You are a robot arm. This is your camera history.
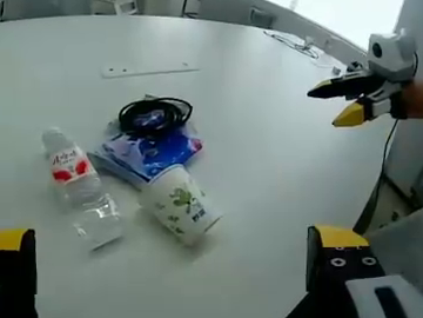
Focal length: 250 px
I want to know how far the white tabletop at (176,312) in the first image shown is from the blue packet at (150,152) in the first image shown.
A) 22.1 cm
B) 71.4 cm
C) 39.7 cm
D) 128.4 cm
A)
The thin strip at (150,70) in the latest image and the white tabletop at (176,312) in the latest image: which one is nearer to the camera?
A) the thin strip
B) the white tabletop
B)
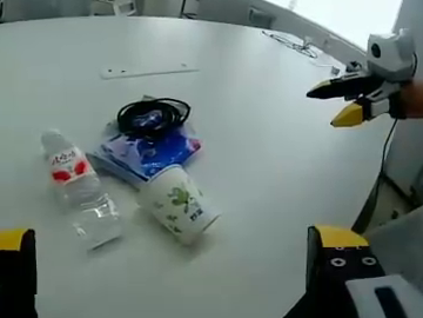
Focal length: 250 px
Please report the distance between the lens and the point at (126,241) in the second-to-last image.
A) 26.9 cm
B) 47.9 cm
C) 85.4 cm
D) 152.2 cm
A)
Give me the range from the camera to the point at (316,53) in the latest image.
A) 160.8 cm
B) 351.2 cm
A)
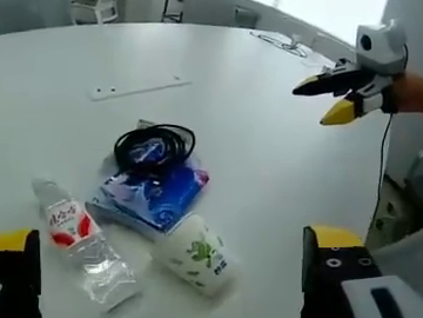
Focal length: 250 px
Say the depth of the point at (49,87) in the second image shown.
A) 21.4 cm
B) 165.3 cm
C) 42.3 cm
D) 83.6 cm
C)
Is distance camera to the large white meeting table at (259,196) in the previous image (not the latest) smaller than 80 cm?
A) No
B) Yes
B)
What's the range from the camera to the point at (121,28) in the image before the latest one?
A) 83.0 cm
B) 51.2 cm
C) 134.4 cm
A)
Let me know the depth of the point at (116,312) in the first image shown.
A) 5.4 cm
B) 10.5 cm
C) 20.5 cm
C)
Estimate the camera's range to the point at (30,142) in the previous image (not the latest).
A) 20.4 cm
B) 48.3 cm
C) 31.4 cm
C)
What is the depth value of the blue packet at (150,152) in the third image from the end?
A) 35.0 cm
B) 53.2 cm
A)
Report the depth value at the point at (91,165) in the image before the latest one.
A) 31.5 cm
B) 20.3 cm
A)
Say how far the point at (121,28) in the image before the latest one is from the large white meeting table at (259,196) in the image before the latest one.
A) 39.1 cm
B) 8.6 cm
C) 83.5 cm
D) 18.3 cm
C)
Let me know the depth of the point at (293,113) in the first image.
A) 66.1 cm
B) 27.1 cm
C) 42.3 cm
A)
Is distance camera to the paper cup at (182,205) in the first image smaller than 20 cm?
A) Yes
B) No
B)
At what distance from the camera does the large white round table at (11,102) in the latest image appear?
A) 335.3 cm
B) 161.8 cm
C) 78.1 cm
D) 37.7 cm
D)
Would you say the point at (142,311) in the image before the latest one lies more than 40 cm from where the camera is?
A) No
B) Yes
A)
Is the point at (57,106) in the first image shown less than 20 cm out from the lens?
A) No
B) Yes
A)
